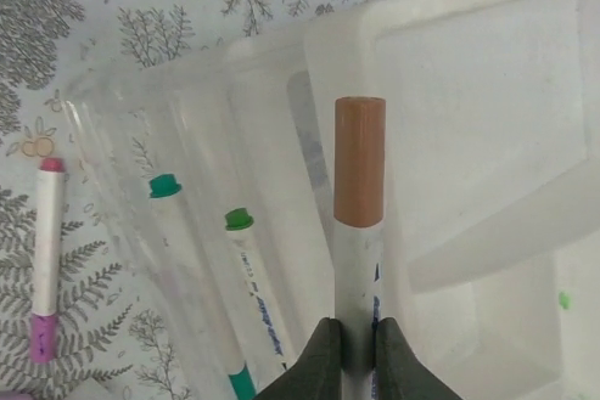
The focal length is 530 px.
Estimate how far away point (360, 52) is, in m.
0.16
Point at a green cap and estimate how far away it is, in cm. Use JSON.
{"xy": [164, 185], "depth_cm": 20.4}
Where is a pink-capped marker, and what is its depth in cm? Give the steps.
Location: (50, 172)
Opposite edges: (42, 363), (51, 157)
Size in the image = √((51 - 42)² + (363 - 157)²) = 206 px
Physical size ≈ 12.3 cm
Depth = focal length · physical size / size in the image = 530 · 12.3 / 206 = 31.6 cm
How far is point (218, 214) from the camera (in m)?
0.23
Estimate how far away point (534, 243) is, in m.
0.21
